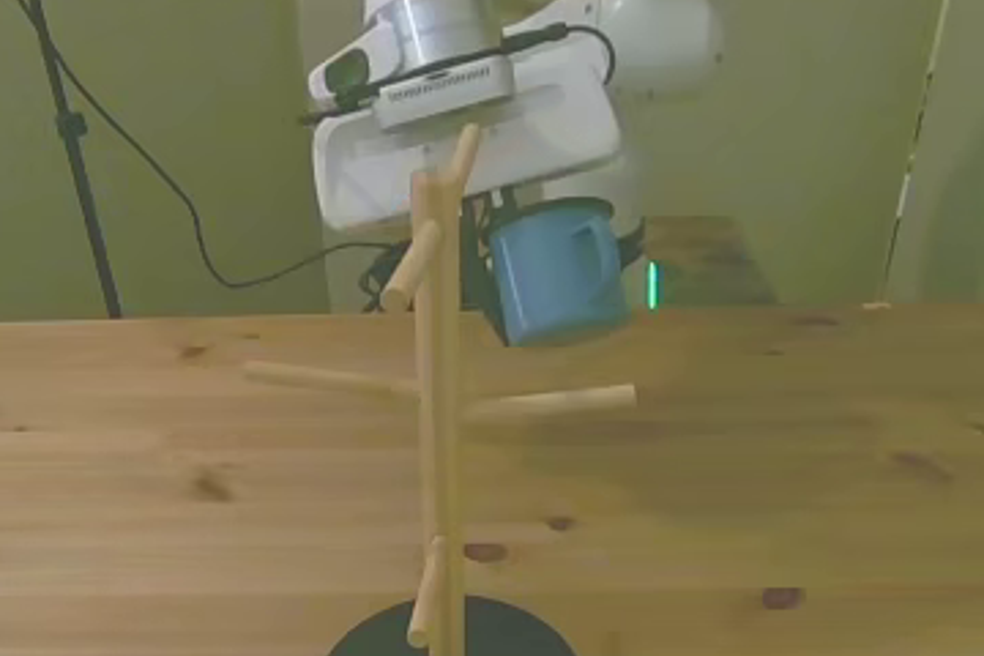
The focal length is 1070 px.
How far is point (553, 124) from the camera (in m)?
0.680
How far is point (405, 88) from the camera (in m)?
0.694
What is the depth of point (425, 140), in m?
0.692
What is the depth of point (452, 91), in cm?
68.6
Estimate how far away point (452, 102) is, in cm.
69.1
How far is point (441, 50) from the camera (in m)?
0.664
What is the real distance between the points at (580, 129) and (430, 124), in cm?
9.7
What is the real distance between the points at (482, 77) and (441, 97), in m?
0.029
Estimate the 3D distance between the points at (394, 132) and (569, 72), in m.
0.118
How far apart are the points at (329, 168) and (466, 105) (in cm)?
9.7
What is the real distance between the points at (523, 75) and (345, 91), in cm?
11.4
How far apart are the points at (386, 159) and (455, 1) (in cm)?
10.6
